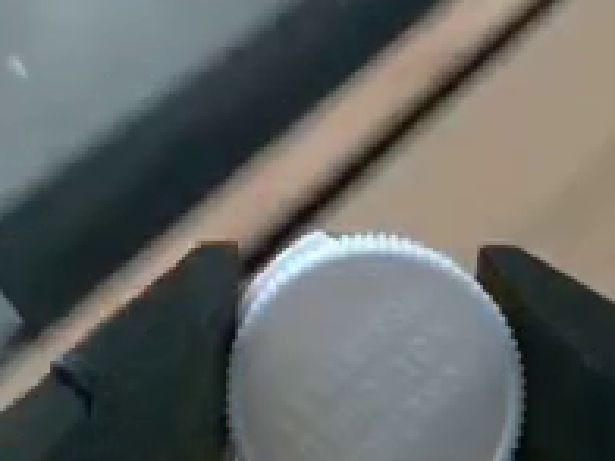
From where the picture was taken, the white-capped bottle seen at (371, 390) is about 89mm away.
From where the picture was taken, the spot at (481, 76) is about 258mm away.
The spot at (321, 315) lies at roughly 89mm from the camera.
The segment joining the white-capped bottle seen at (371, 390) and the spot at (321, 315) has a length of 8mm.
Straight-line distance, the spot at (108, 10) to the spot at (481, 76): 1152mm.
